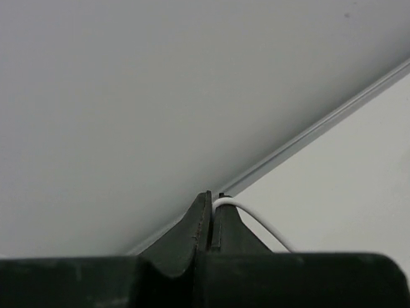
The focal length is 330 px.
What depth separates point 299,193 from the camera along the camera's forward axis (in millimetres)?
551

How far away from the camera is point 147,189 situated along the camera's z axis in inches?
24.69

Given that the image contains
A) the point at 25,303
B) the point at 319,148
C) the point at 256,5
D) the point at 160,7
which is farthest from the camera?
the point at 319,148

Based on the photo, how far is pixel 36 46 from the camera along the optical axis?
0.431 meters

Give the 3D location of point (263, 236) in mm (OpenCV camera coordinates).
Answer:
(99, 139, 542)

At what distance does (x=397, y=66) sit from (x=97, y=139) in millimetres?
575

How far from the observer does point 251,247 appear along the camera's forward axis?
0.085m

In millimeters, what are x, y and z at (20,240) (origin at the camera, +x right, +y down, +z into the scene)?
(-336, 159, 616)

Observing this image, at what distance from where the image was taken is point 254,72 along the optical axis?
543 millimetres

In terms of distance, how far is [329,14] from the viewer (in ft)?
1.700

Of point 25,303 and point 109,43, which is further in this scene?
point 109,43

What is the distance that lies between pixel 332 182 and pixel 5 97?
1.636ft

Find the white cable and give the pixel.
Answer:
(256, 217)

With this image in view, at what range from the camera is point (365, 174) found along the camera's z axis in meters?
0.503

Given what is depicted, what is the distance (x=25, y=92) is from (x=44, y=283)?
49.2cm

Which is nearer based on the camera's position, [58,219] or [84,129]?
[84,129]

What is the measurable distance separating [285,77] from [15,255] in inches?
23.50

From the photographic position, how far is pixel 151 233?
70.2 cm
